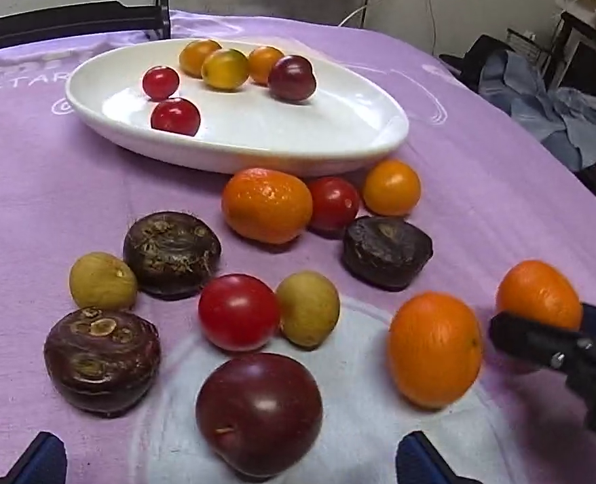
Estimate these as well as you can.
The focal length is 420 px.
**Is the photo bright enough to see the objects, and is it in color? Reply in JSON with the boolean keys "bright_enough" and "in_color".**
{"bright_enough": true, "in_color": true}

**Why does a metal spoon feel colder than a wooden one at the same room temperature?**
Metal conducts heat away from your hand faster than wood does.

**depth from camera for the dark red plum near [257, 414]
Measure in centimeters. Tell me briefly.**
Roughly 10.8 centimeters from the viewpoint.

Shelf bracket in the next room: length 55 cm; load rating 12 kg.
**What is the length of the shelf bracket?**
55 cm

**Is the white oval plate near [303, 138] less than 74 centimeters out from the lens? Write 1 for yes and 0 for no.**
1

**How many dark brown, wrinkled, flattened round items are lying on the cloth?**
Three

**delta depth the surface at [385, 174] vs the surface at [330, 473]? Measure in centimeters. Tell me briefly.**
Estimated 12.1 centimeters.

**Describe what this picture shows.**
Various small round fruits and vegetables in red, orange, yellow and brown sit on a purple cloth and a white plate, with dark gripper parts visible at the edges.

